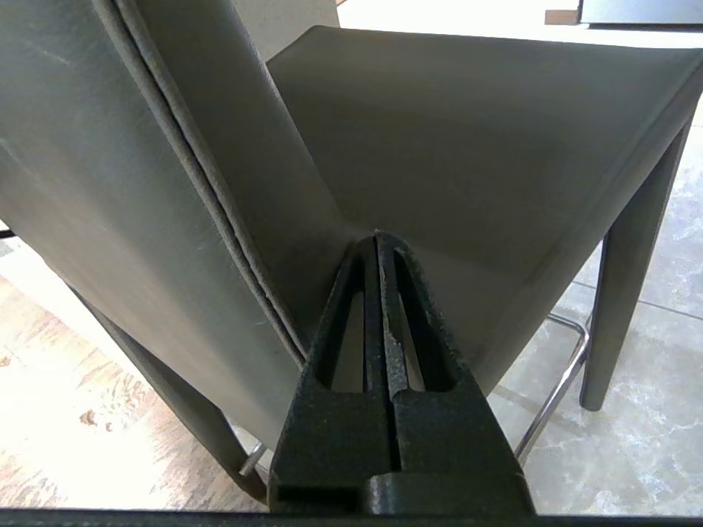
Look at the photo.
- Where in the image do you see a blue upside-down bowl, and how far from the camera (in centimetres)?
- This image doesn't seem to have a blue upside-down bowl in it.
- Determine whether the chrome footrest is located at a distance greater than 42 centimeters from the camera. Write 1 for yes and 0 for no.
- 1
- What's the z-distance of pixel <169, 459> from the camera?
- 81.3 centimeters
